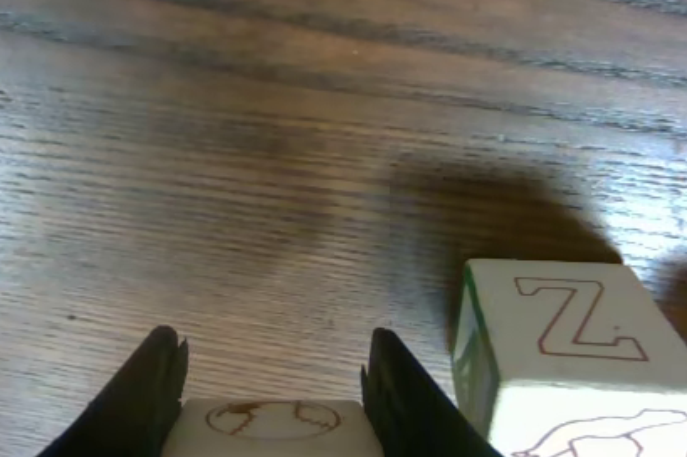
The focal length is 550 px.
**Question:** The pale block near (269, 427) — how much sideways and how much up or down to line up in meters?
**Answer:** left by 0.000 meters, then down by 0.001 meters

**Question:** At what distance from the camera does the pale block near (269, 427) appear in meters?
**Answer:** 0.083 meters

